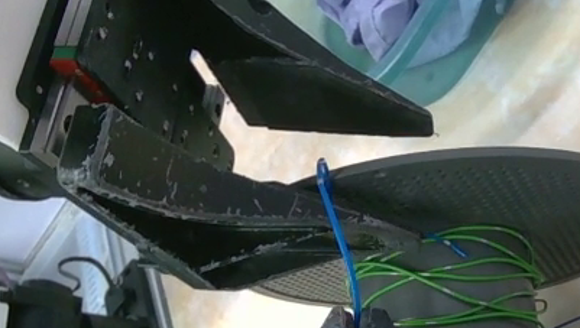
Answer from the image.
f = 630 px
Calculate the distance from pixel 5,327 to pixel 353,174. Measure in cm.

From pixel 5,327 to pixel 353,174 it is 42.9 cm.

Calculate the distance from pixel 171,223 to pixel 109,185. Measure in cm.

From pixel 171,223 to pixel 109,185 it is 4.4 cm.

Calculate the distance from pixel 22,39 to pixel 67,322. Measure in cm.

From pixel 22,39 to pixel 67,322 it is 45.3 cm.

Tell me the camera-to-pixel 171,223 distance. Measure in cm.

The distance from the camera to pixel 171,223 is 20.2 cm.

